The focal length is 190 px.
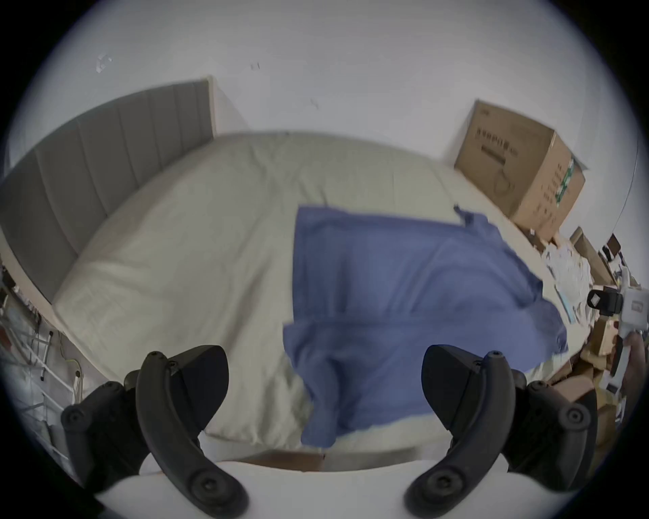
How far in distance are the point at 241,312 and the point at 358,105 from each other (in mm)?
1098

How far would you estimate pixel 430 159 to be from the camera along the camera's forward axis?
0.877 m

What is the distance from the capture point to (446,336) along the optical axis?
0.681 feet

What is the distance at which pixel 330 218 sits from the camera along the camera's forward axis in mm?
351

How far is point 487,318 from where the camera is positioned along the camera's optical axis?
238mm

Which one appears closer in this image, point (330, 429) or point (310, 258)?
point (330, 429)

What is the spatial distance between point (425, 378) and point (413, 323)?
0.165 m

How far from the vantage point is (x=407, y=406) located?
0.157 meters

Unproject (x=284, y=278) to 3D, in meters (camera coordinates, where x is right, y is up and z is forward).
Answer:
(-0.054, -0.025, 0.255)

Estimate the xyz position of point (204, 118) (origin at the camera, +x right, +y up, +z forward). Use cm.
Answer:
(-63.2, 74.8, 69.4)

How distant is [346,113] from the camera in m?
0.834

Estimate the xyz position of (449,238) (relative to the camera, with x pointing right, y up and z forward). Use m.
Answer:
(0.270, 0.048, 0.359)

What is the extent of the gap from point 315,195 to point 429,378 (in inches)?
15.51

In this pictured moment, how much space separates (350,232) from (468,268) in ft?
0.811

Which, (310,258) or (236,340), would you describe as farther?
(310,258)

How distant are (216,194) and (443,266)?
0.493 meters

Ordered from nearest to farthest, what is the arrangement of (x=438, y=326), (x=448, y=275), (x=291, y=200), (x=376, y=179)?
(x=438, y=326)
(x=448, y=275)
(x=291, y=200)
(x=376, y=179)

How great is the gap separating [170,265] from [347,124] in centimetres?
105.5

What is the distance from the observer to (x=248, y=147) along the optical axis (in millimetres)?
623

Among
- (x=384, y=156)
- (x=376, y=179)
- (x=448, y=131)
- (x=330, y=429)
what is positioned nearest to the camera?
(x=330, y=429)

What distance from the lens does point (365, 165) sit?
1.917 ft

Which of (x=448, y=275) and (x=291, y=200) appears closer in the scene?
(x=448, y=275)

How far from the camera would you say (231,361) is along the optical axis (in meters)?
0.174
